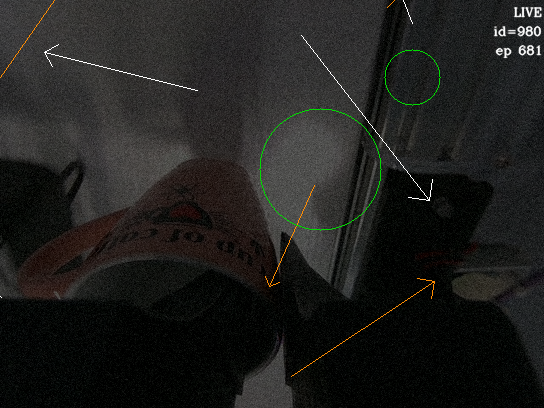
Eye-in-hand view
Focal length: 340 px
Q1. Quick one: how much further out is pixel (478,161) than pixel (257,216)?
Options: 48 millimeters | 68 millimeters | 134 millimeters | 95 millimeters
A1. 68 millimeters

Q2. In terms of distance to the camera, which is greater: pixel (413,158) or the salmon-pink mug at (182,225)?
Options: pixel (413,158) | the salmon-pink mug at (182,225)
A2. pixel (413,158)

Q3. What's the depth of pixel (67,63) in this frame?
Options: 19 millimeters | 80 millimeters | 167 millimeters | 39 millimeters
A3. 167 millimeters

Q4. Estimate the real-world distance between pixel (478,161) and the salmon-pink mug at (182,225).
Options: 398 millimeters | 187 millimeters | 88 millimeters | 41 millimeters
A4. 187 millimeters

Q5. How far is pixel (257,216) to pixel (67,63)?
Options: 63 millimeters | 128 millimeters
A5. 128 millimeters

